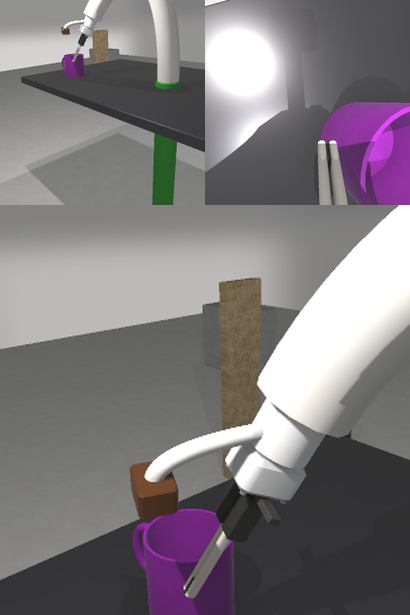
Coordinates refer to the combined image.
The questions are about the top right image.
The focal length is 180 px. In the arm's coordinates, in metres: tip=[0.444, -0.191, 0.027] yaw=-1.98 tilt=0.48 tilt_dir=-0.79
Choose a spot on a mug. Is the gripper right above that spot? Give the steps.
Mug: at (408, 152)
Spot straight below the gripper: (308, 128)
Gap right in the picture ≈ 0.100 m
Gap up in the picture ≈ -0.022 m
Picture right, in the arm's axes = (cos(yaw), sin(yaw)) = (cos(-1.98), sin(-1.98)) = (-0.398, -0.917)
Picture up, in the arm's axes = (-sin(yaw), cos(yaw)) = (0.917, -0.398)
Move = gap right * picture right + gap up * picture up = 0.100 * (-0.398, -0.917) + (-0.022) * (0.917, -0.398) = (-0.060, -0.083) m
Target = tip + move = (0.444, -0.191) + (-0.060, -0.083) = (0.384, -0.274) m
Distance to move = sqrt((-0.060)^2 + (-0.083)^2) = 0.102 m
Lined up (within 0.02 m)? 0.102 >= 0.02, so no
